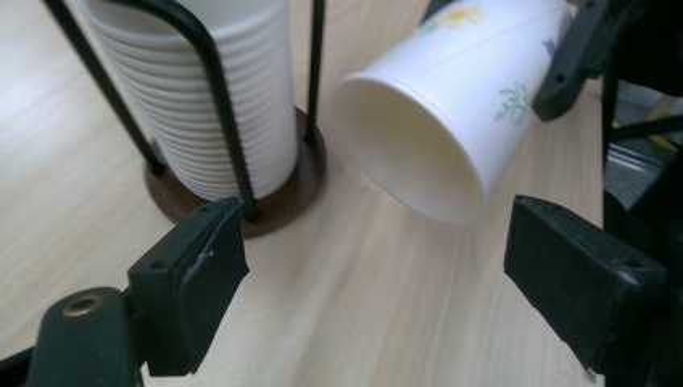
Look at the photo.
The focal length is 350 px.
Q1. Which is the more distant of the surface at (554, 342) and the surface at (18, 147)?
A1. surface at (18, 147)

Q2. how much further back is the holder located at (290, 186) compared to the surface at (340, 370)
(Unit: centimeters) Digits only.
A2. 4

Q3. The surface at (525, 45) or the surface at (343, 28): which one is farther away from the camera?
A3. surface at (343, 28)

